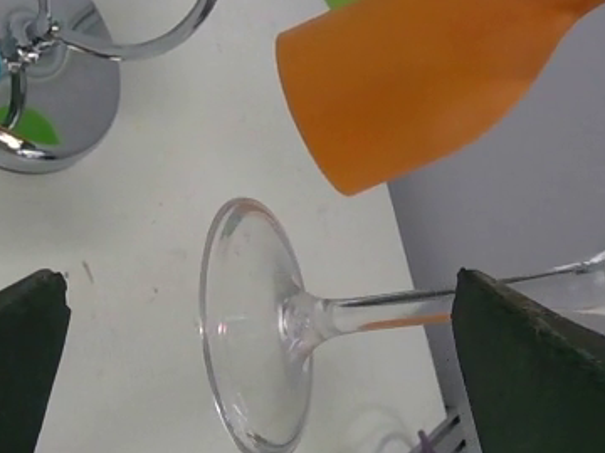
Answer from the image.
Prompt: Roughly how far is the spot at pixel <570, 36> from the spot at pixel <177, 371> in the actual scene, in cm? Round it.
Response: around 58 cm

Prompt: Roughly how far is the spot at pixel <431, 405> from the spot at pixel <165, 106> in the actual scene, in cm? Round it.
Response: around 47 cm

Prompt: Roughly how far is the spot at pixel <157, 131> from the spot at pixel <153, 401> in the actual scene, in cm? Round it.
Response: around 19 cm

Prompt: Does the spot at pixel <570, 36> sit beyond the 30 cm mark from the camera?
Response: yes

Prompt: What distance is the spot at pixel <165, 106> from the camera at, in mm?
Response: around 489 mm

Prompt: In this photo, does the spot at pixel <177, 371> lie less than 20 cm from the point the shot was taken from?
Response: no

